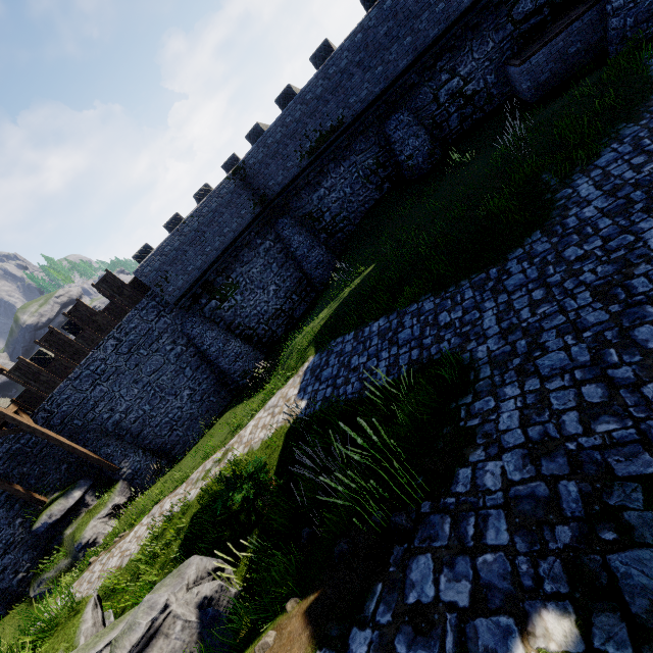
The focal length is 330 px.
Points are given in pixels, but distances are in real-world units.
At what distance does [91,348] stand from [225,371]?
7147mm

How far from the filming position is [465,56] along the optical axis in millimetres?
14461

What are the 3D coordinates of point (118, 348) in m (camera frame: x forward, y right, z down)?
(18.23, -11.60, 1.23)

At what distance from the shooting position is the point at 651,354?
3965 millimetres

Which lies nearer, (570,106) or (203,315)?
(570,106)

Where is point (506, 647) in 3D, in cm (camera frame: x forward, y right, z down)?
(240, 132, 236)

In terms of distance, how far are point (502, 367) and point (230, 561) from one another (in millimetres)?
7190

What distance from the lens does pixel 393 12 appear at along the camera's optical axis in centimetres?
1356

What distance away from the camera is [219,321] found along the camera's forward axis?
20250 mm

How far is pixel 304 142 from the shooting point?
1723 cm

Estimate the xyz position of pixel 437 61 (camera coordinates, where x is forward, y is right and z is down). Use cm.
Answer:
(1472, 499, -1194)

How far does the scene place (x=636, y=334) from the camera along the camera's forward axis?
4.30 m

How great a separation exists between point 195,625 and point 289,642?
6.81ft

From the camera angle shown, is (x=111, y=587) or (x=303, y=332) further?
(x=303, y=332)

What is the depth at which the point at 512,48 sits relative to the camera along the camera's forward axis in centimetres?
1406

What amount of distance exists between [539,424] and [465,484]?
1.16 metres

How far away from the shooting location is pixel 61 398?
17516mm

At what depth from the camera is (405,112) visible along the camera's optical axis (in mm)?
15758

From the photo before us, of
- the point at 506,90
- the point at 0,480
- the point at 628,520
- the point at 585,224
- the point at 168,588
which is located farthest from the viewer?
the point at 0,480

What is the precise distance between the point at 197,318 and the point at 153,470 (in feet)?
29.7

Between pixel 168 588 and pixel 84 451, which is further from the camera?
pixel 84 451

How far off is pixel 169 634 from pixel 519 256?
916 centimetres

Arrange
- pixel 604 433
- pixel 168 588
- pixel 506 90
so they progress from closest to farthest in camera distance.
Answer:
1. pixel 604 433
2. pixel 168 588
3. pixel 506 90
